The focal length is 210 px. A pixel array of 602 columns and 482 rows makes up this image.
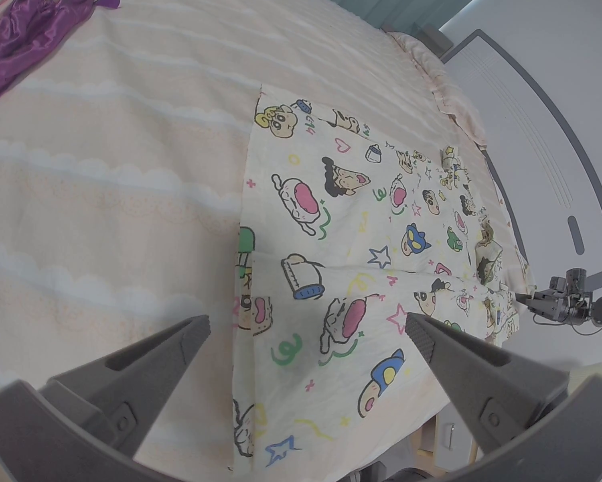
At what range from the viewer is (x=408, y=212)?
24.7cm

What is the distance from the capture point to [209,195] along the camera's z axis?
0.140 meters

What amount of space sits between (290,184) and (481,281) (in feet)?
1.257

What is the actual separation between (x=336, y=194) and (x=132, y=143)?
181 millimetres

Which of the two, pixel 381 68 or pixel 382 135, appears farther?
pixel 381 68

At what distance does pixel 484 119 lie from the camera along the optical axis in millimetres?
712

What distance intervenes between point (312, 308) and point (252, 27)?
0.403 metres

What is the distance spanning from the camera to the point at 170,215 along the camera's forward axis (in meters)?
0.123

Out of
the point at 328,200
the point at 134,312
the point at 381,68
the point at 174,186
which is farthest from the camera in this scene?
the point at 381,68

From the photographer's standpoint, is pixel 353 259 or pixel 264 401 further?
pixel 353 259

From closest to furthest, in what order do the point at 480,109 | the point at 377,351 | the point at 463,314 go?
the point at 377,351 < the point at 463,314 < the point at 480,109

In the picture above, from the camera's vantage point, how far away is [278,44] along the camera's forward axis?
23.7cm

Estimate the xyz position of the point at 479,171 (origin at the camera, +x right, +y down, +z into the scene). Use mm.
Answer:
(660, -237, 585)

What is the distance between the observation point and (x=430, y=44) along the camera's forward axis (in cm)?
84.5

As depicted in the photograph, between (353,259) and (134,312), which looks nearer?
(134,312)

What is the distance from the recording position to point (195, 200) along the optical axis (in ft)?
0.439

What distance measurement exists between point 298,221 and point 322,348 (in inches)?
3.81

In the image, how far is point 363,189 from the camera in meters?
0.213

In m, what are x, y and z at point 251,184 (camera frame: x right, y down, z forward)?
(-0.039, -0.044, 0.155)

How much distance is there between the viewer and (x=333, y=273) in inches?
6.21

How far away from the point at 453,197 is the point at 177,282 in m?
0.463

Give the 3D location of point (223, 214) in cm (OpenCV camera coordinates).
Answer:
(-5.5, -1.8, 14.2)

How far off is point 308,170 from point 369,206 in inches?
2.93
